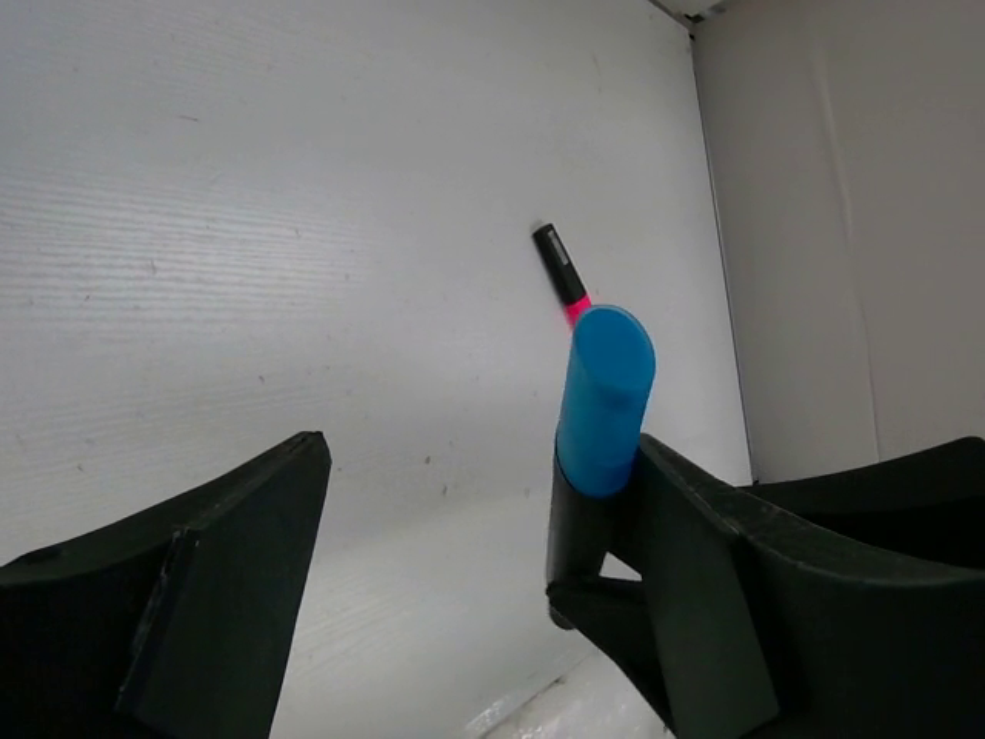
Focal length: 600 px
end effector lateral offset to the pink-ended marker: 63 millimetres to the right.
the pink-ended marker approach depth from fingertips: 334 millimetres.
